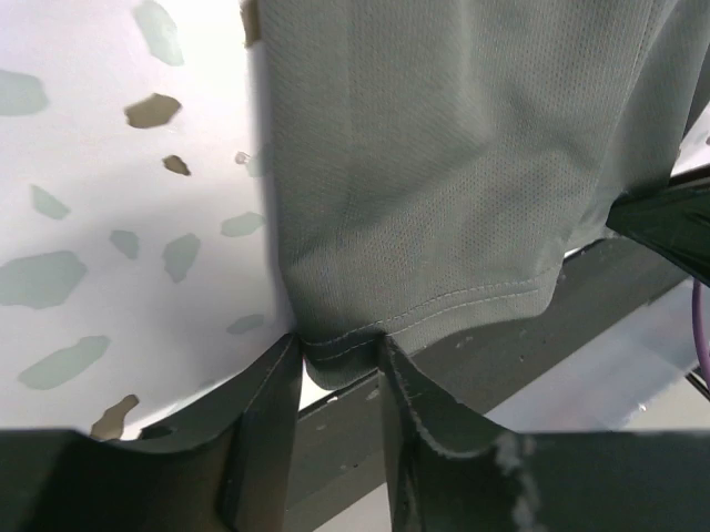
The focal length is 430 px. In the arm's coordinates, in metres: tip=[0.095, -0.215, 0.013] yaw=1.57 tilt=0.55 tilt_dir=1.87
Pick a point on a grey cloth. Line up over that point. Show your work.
Grey cloth: pixel (459, 139)
Going straight down, the gripper lands at: (338, 340)
Error right in the picture ≈ 0.044 m
Error up in the picture ≈ 0.062 m
Picture right, in the arm's axes = (cos(yaw), sin(yaw)) = (cos(1.57), sin(1.57)) = (0.001, 1.000)
Picture up, in the arm's axes = (-sin(yaw), cos(yaw)) = (-1.000, 0.001)
Move = error right · picture right + error up · picture up = 0.044 · (0.001, 1.000) + 0.062 · (-1.000, 0.001) = (-0.062, 0.044) m
New position = tip + move = (0.095, -0.215) + (-0.062, 0.044) = (0.033, -0.171) m
Distance to move = √((-0.062)² + 0.044²) = 0.076 m
Lined up before moving (within 0.02 m)? 0.076 ≥ 0.02, so no
